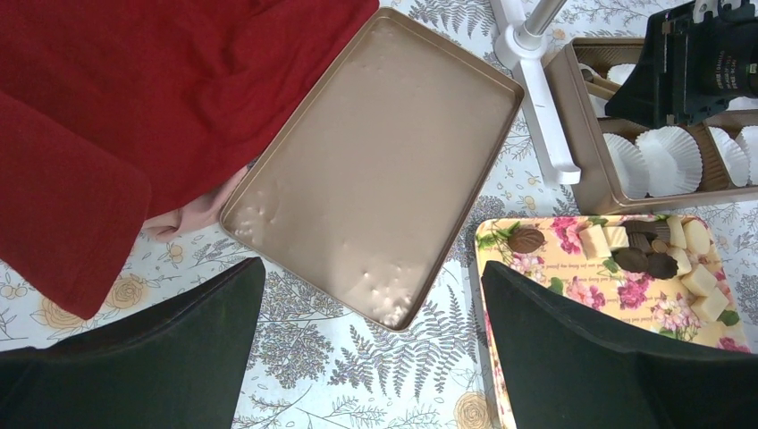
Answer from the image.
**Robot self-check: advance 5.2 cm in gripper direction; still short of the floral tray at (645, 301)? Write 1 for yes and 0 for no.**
1

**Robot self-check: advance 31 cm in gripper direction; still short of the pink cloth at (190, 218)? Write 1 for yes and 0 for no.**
0

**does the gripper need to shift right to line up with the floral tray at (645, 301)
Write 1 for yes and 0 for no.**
1

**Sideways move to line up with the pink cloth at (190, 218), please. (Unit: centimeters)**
15.9 cm to the left.

